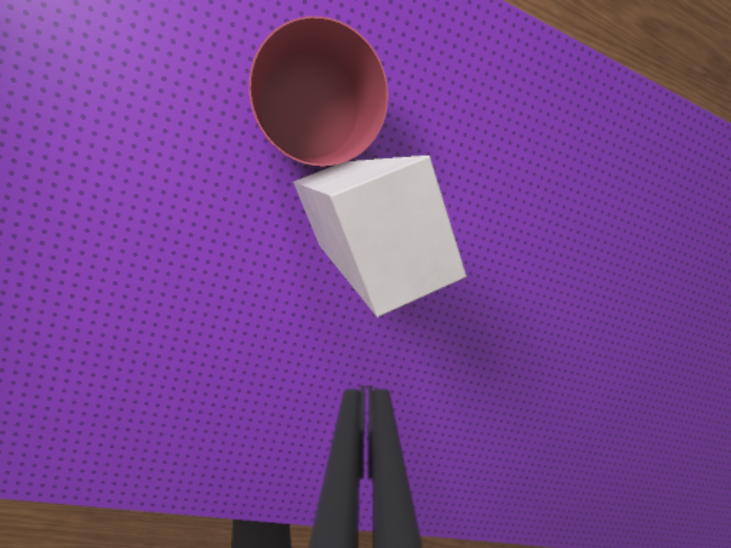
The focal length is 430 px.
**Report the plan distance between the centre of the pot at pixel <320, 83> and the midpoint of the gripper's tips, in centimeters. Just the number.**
11.9

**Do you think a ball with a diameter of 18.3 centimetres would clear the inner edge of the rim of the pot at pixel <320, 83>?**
No

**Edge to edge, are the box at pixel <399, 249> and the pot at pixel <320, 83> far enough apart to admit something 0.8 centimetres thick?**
No

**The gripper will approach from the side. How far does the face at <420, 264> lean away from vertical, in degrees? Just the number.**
90

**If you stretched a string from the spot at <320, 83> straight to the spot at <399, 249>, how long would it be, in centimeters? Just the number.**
26.3

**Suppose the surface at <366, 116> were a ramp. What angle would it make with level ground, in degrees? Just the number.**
84

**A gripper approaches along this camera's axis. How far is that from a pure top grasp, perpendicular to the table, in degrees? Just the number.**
19

